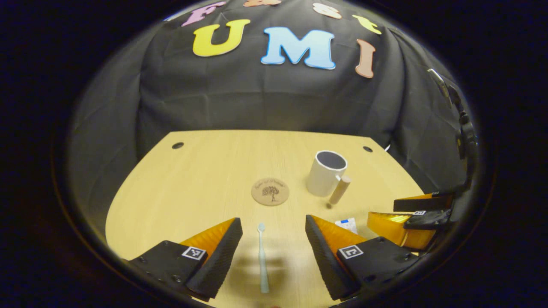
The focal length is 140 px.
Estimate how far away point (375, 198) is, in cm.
33.0
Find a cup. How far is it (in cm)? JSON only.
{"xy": [326, 179], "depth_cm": 30.8}
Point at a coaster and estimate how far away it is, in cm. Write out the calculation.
Pixel: (269, 189)
Opposite edges: (251, 191), (288, 191)
Size in the image = 288 - 251 = 37 px
True size: about 9.9 cm
Depth = focal length * true size / size in the image = 140 * 9.9 / 37 = 37.5 cm
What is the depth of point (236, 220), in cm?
13.4
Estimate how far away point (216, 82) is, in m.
0.583
